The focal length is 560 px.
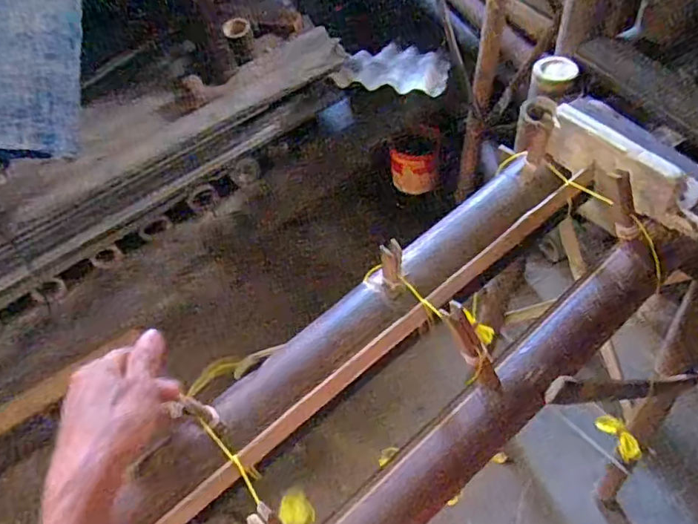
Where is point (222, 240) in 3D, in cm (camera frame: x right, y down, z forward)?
(-33.5, -5.8, 152.3)

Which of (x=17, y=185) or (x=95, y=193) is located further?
(x=95, y=193)

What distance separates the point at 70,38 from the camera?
0.997 metres

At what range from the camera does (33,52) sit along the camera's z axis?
3.181 feet

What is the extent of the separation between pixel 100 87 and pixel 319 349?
1.031 metres

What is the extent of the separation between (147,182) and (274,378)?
1038 millimetres

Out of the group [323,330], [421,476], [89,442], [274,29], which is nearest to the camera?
[89,442]

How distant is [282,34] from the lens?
1.376m

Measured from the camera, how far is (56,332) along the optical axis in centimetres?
131.9

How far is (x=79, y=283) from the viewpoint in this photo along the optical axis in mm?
1325

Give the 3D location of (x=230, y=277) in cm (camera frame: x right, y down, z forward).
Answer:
(-32.1, 4.1, 155.1)

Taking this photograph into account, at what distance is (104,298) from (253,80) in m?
0.634

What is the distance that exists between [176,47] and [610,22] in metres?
0.936

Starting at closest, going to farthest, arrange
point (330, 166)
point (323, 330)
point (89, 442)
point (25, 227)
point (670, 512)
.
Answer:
point (89, 442) → point (323, 330) → point (670, 512) → point (25, 227) → point (330, 166)

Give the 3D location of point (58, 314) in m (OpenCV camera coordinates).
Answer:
(-0.646, 0.117, 1.301)

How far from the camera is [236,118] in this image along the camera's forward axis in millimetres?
1431

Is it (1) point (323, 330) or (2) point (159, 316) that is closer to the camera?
(1) point (323, 330)

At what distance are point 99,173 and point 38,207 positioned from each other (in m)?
0.149

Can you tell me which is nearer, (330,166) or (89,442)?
(89,442)

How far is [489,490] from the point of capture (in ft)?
3.696

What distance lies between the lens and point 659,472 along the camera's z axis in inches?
44.29

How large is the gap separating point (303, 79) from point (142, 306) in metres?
0.695

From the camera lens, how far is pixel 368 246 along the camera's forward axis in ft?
5.421
